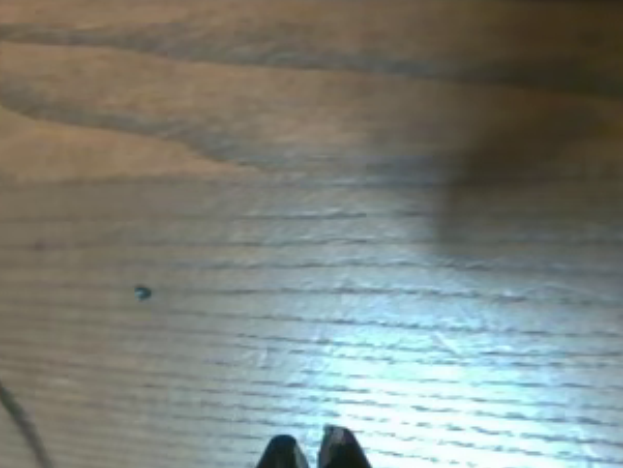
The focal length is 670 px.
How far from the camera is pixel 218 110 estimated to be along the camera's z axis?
0.14 metres

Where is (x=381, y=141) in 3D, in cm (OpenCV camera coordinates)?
(1.3, -1.8, 13.0)

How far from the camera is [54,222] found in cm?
16.0

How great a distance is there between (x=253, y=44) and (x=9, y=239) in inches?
3.19

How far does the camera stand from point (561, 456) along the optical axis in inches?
5.17

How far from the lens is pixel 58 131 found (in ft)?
0.51

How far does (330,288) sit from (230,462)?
5.2 cm

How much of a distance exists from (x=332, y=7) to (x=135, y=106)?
0.158ft

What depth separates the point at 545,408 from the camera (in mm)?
131

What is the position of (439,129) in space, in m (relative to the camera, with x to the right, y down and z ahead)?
(0.024, -0.019, 0.126)

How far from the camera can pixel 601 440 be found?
128mm

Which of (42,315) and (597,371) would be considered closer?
(597,371)

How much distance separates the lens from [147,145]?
147mm

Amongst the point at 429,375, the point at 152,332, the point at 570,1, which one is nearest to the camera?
the point at 570,1

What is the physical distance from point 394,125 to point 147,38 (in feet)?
0.18

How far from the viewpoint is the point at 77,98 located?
0.495 feet

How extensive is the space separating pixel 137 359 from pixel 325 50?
0.09 metres

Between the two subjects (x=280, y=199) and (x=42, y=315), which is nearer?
(x=280, y=199)

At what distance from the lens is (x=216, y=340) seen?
0.499 ft

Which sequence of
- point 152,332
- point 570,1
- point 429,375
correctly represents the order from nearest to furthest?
point 570,1, point 429,375, point 152,332

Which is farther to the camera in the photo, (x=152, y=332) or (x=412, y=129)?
(x=152, y=332)

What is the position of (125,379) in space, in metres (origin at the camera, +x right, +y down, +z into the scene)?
(-0.046, 0.036, 0.163)

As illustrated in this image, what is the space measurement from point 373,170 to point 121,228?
0.06 meters
